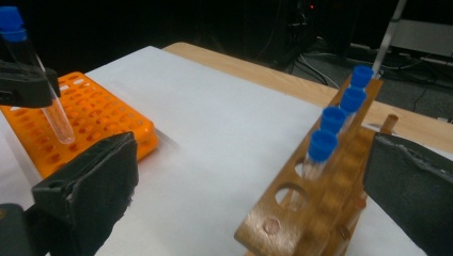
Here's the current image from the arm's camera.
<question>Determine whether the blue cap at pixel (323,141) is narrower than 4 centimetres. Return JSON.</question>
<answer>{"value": true}</answer>
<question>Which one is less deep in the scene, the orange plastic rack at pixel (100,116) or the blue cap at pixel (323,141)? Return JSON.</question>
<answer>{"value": "blue cap"}</answer>
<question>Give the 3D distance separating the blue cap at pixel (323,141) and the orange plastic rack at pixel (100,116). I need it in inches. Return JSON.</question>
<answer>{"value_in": 11.0}</answer>
